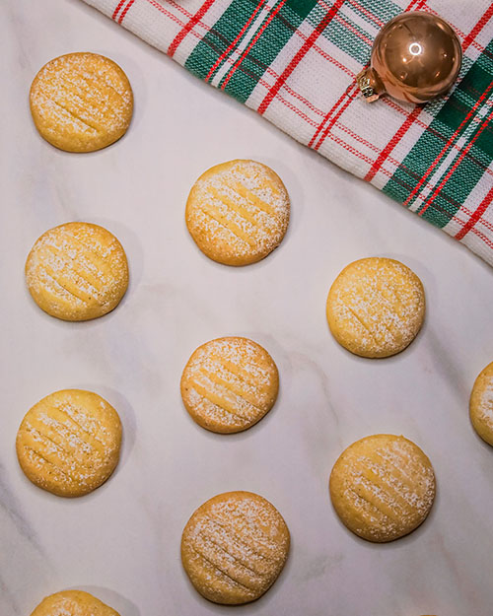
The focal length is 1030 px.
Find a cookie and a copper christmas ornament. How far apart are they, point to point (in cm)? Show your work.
Cookie: pixel (383, 487), depth: about 46.0 cm
Copper christmas ornament: pixel (412, 59), depth: about 42.5 cm
Difference across the image: about 18.3 cm
Depth difference = 46.0 - 42.5 = 3.5 cm
Straight-line distance = sqrt(difference across the image^2 + depth difference^2) = sqrt(18.3^2 + 3.5^2) = 18.6 cm
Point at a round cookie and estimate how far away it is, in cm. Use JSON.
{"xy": [235, 547], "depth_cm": 45.6}
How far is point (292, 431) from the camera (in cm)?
47.2
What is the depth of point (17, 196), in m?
0.48
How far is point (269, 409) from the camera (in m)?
0.47
